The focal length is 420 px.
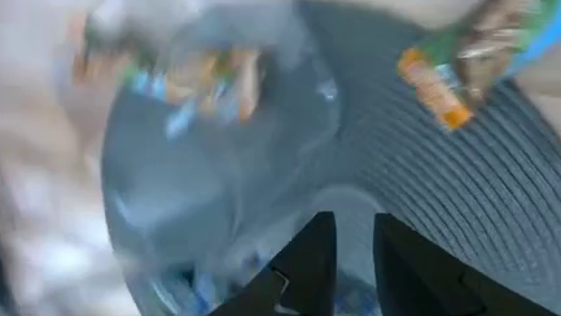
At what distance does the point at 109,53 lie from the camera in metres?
0.285

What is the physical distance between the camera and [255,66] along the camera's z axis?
0.783 ft

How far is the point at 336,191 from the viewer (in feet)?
0.780

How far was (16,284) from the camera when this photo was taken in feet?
1.788

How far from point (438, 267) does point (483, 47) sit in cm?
11.5

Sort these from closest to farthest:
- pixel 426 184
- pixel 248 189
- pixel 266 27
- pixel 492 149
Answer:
pixel 492 149, pixel 426 184, pixel 266 27, pixel 248 189

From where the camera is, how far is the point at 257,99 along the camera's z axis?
0.244 m

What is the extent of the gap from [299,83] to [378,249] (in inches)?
5.85

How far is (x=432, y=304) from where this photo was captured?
0.062 meters

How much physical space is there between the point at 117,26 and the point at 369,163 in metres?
0.197

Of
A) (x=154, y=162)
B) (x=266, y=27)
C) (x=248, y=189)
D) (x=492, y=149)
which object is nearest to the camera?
(x=492, y=149)

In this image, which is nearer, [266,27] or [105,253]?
[266,27]

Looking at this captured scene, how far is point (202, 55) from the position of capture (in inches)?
10.06

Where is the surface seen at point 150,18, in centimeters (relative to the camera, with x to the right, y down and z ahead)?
(-8.2, -8.9, 27.4)

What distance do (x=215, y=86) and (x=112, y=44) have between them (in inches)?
3.73

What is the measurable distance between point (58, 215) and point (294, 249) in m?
0.412

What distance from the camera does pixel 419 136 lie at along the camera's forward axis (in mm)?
201

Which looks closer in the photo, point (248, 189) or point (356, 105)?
point (356, 105)

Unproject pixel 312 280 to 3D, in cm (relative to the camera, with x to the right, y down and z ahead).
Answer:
(0.5, 2.0, 6.9)

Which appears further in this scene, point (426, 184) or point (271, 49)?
point (271, 49)

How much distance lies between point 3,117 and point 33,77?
0.267 feet

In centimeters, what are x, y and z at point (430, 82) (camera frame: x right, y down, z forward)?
(6.5, -3.2, 17.5)

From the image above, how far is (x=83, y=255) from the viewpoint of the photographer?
0.430 meters
